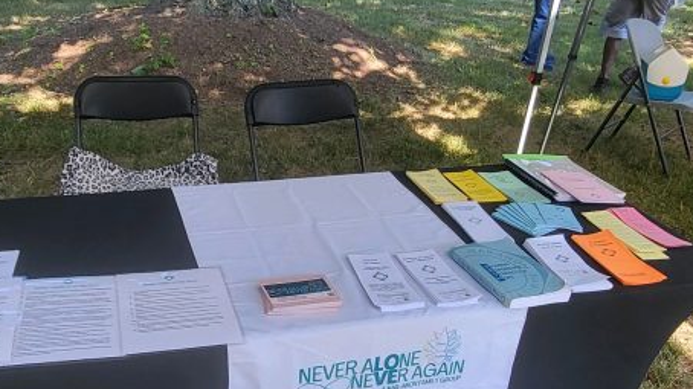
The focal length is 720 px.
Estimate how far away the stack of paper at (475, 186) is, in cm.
244.3
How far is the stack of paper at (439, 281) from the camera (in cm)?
182.5
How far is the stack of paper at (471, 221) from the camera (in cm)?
217.4
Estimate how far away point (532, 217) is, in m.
2.186
